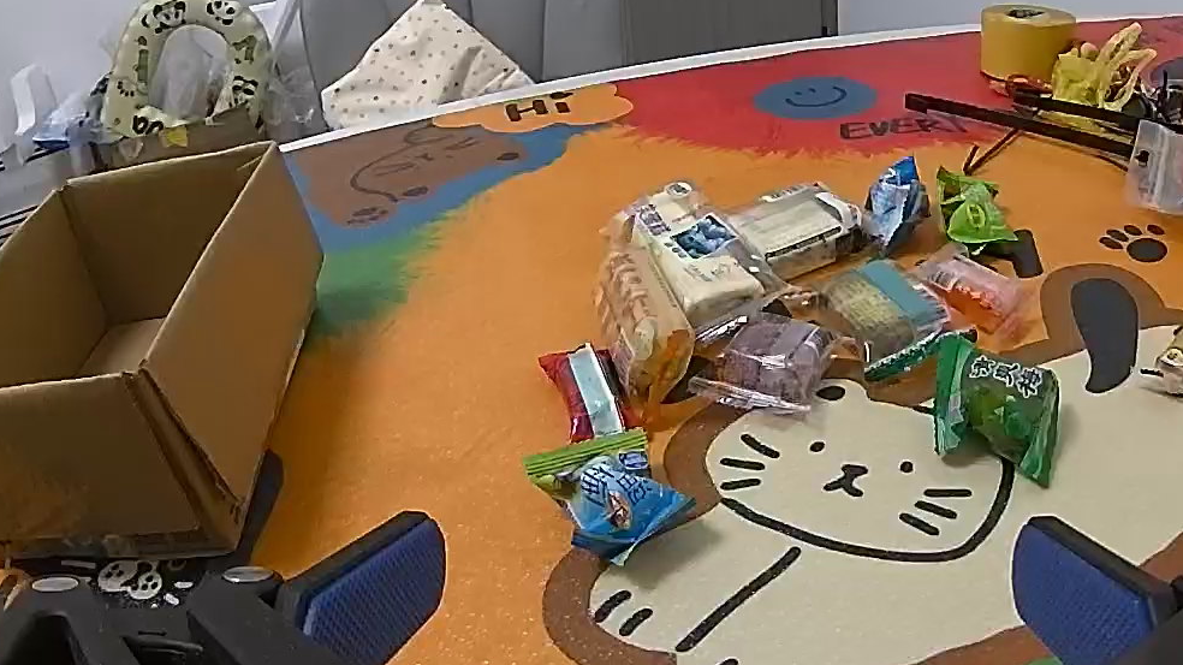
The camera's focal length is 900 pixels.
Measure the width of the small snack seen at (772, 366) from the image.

1.7 inches

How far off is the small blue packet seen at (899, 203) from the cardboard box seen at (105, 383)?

15.6 inches

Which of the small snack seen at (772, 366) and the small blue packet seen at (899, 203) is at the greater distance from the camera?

the small blue packet

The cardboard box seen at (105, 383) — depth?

10.5 inches

